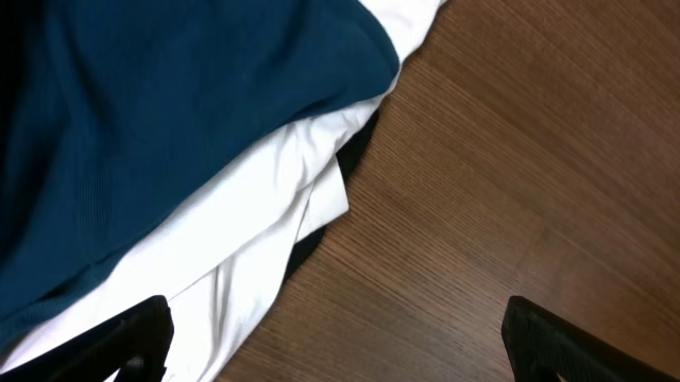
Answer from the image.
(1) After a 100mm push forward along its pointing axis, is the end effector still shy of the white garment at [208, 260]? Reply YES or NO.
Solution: NO
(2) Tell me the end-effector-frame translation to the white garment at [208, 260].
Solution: left: 0.064m, down: 0.032m, forward: 0.066m
